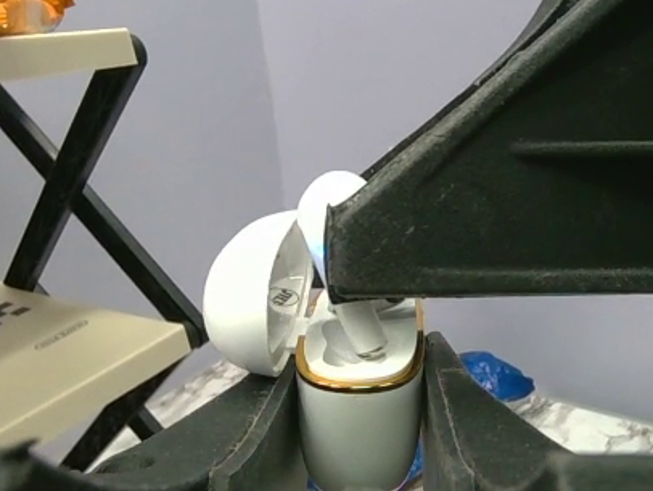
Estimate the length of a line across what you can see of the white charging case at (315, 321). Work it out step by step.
Actual size ≈ 5.0 cm
Edge pixels: (247, 227), (412, 456)
Apparent size = √((412 − 247)² + (456 − 227)²) = 282 px
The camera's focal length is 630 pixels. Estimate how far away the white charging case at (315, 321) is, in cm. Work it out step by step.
Depth = focal length × actual size / apparent size = 630 × 5.0 / 282 = 11.2 cm
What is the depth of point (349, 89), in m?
0.809
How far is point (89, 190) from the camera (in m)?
0.487
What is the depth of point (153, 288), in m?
0.481
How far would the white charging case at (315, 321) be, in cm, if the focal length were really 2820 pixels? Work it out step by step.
Depth = focal length × actual size / apparent size = 2820 × 5.0 / 282 = 50.0 cm
